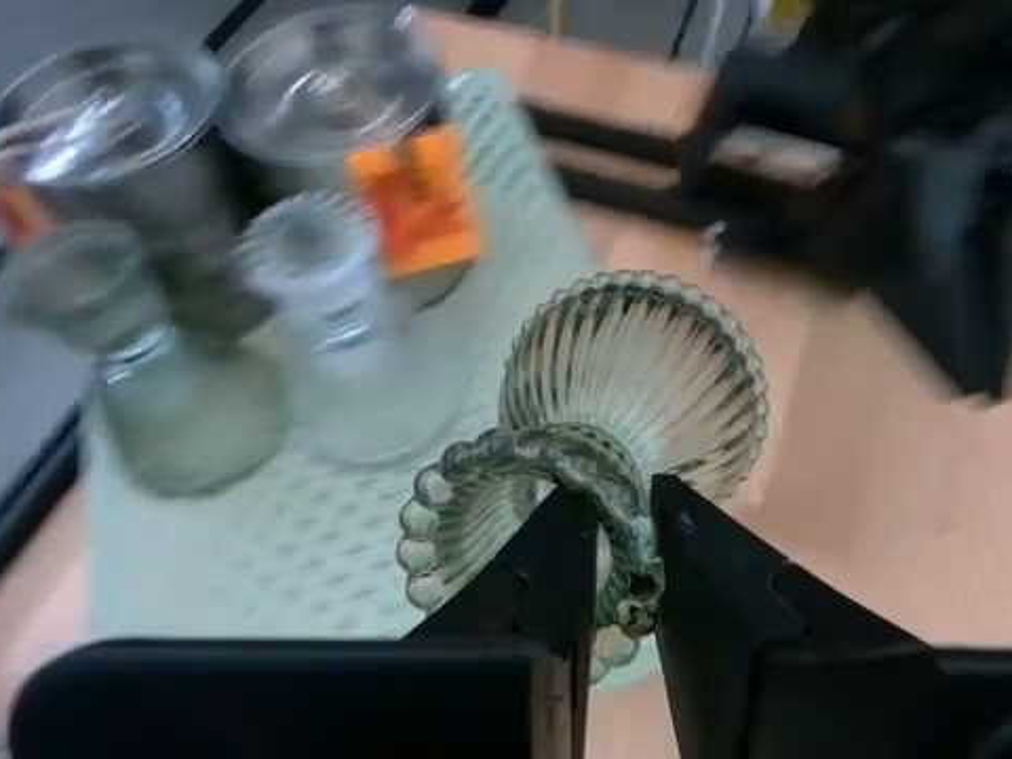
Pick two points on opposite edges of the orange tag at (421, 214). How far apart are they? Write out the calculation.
True span ~ 4.5 cm
Edge pixels: (400, 146), (437, 265)
Span in pixels = sqrt((437 - 400)**2 + (265 - 146)**2) = 125 px
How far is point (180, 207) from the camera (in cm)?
23.3
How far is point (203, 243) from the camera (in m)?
0.246
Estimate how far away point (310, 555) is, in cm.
24.1
